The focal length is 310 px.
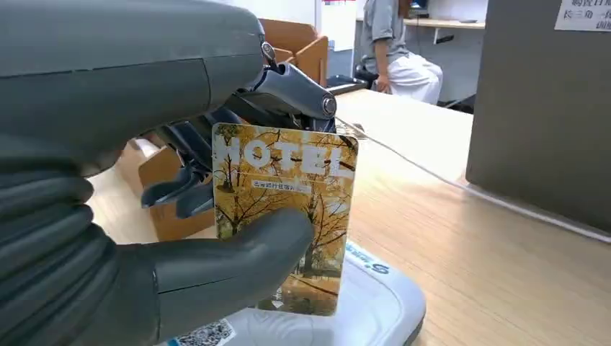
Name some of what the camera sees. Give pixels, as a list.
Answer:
- card [284, 197]

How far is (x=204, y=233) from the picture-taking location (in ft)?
0.81

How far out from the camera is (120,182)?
0.31 metres

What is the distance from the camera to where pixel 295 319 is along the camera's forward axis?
152 mm

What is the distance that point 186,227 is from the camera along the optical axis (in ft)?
0.78

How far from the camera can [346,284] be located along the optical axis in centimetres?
16.8
